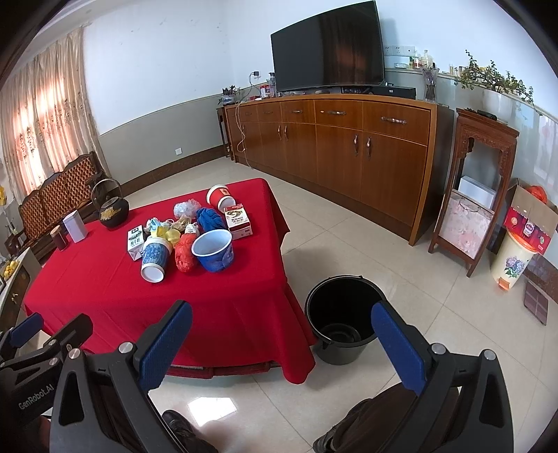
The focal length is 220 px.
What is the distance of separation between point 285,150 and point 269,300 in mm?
1554

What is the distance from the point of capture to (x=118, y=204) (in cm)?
65.9

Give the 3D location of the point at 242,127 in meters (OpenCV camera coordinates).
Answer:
(-0.419, -1.226, 2.087)

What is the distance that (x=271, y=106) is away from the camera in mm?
1529

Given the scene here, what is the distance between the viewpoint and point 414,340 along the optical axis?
2.70 inches

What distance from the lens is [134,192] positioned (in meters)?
2.479

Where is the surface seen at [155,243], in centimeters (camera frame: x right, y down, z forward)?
(-28.2, 0.8, 42.5)

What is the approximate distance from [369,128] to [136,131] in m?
2.769

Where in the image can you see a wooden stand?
(478, 195)

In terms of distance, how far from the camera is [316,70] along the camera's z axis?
1.296 meters

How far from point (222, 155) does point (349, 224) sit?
8.115ft

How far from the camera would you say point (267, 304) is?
399mm

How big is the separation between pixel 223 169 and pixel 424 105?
2308 mm

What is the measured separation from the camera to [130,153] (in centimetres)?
220.5

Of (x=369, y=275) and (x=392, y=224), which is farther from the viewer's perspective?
(x=392, y=224)

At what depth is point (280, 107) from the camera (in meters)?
1.454

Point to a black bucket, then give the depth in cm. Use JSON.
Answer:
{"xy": [344, 319], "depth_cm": 73.6}

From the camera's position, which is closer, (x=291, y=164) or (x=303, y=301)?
(x=303, y=301)

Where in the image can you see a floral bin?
[511,265]

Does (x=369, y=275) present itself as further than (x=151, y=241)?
Yes
